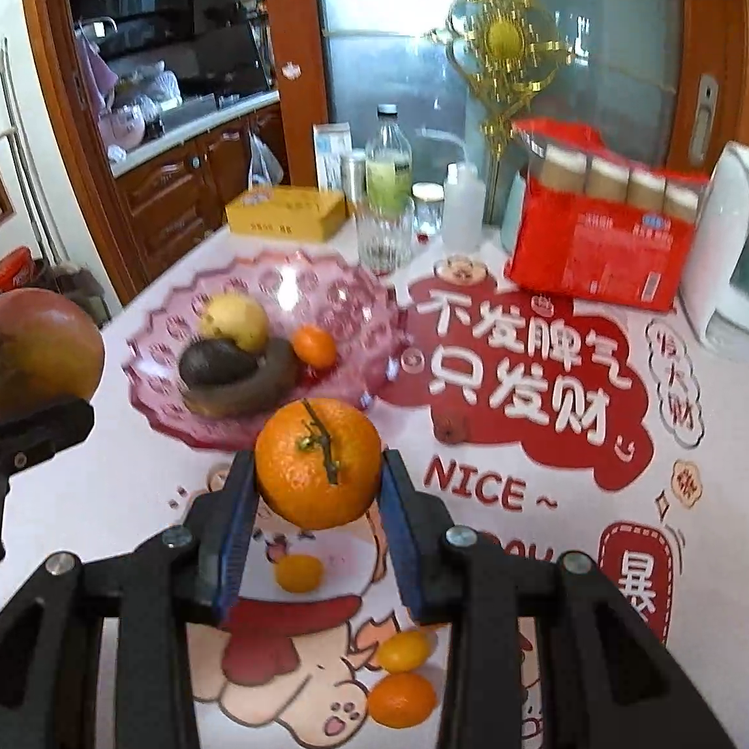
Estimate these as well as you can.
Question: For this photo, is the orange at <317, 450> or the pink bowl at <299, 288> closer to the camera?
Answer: The orange is the nearer one.

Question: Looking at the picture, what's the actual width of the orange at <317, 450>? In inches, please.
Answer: Somewhere near 1.4 inches.

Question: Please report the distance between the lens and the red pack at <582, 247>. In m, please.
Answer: I'd estimate 0.413 meters.

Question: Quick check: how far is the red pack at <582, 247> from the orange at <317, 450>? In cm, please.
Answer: roughly 48.5 centimeters

